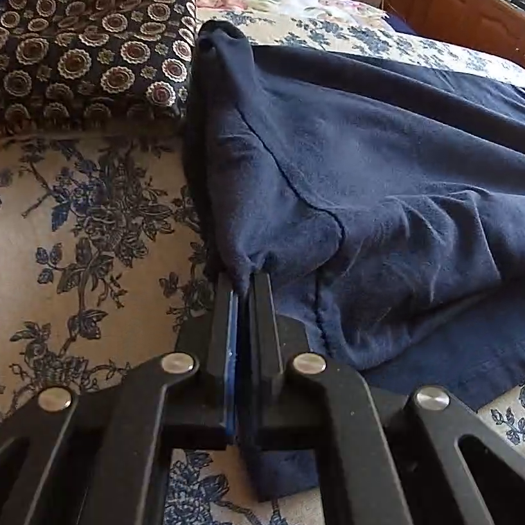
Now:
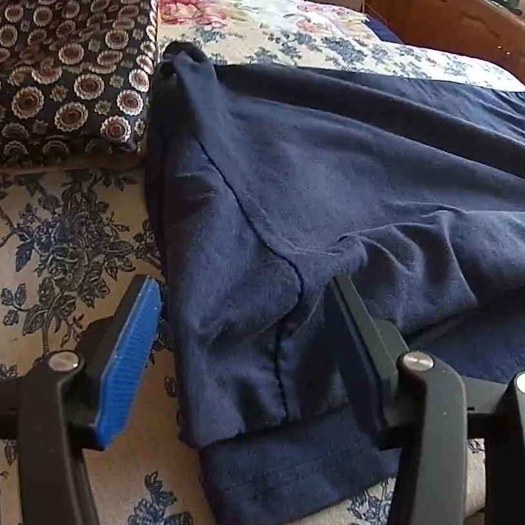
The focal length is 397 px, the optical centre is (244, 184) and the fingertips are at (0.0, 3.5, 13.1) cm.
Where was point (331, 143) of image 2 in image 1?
[364, 121]
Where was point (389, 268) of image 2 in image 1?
[425, 235]
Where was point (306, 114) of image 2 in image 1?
[338, 94]
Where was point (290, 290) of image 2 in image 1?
[331, 236]
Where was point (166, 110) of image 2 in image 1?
[205, 82]
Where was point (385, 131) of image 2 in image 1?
[415, 113]
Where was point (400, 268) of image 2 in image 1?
[434, 236]
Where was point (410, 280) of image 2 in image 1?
[443, 249]
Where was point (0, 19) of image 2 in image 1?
out of view
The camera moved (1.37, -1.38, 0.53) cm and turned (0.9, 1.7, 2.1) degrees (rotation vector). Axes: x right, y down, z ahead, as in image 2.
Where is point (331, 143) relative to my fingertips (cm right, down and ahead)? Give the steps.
In image 1: (364, 121)
Lens distortion: too large to triangulate
Estimated depth ≈ 26.8 cm
Right of the camera ≈ 6.1 cm
Down from the camera ≈ -2.8 cm
From the fingertips = (right, down, depth) − fingertips = (6.1, -2.8, 26.8) − (0.0, 3.5, 13.1) = (6.1, -6.3, 13.7) cm
Between the fingers? no
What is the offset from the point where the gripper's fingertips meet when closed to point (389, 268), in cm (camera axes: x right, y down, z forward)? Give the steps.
In image 1: (425, 235)
Lens distortion: significant, but it mostly cancels in the depth
With the camera's turn undone = (425, 235) rotated by (-0.9, -1.7, -2.1) degrees = (413, 234)
Disparity in y = 234 − 268 = -34 px
Pixels from centre = 234 − 184 = 50 px
Depth = (focal length × move down − pixels from centre × move ahead) / disparity = (397 × (-1.38) − 50 × 0.53) / (-34) = (-547.86 − 26.5) / (-34) = -574.36 / (-34) = 16.9 cm
Right of the camera ≈ 6.6 cm
Down from the camera ≈ 3.8 cm
From the fingertips = (right, down, depth) − fingertips = (6.6, 3.8, 16.9) − (0.0, 3.5, 13.1) = (6.6, 0.3, 3.8) cm
Between the fingers? no
